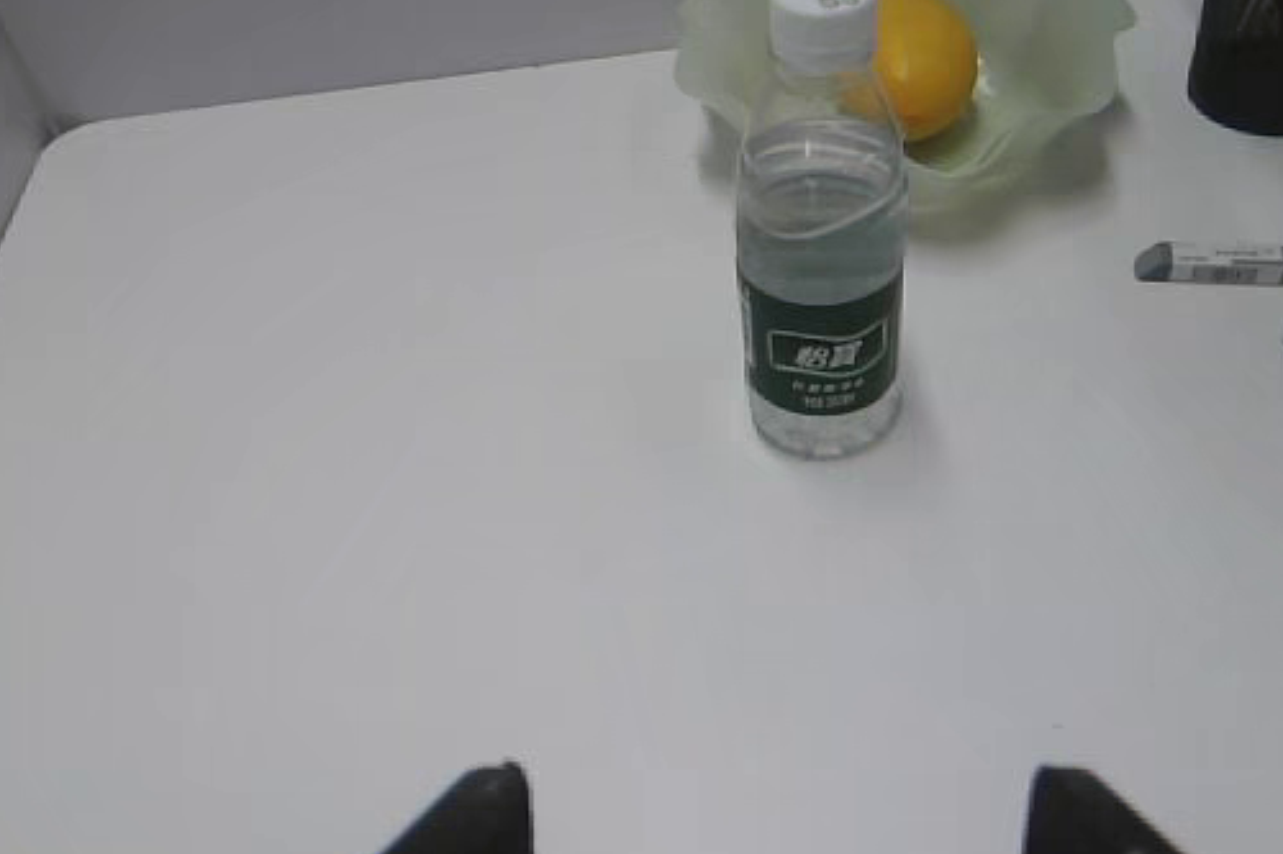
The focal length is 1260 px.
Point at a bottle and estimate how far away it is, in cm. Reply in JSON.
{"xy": [822, 260], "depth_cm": 41.3}
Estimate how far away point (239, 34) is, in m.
0.651
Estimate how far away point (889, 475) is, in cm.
47.3
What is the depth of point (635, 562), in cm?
45.3
